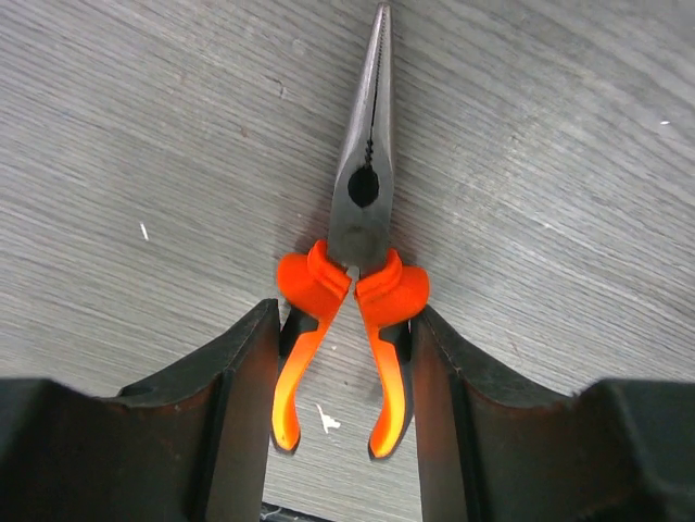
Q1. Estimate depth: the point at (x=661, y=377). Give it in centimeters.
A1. It's roughly 17.1 cm from the lens.

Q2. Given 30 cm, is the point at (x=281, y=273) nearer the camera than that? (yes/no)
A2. Yes

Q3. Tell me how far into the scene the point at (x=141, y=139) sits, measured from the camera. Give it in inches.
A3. 4.8 in or so.

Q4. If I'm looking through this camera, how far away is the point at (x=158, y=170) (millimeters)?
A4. It's 129 mm away.

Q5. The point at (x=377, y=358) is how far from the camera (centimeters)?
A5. That's 9.5 cm.

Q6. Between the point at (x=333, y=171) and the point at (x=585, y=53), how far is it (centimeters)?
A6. Just about 7.1 cm.

